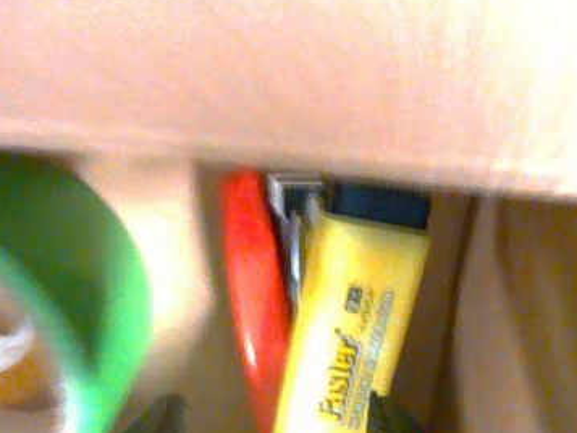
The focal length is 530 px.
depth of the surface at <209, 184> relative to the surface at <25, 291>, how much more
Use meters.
0.043 metres
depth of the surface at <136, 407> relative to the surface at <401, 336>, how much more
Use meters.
0.044 metres
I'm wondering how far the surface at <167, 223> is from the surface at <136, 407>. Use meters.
0.061 metres
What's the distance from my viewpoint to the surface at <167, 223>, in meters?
0.146 metres
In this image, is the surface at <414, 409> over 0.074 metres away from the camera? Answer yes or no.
yes
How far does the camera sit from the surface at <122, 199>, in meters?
0.145 metres
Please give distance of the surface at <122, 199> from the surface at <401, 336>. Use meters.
0.083 metres
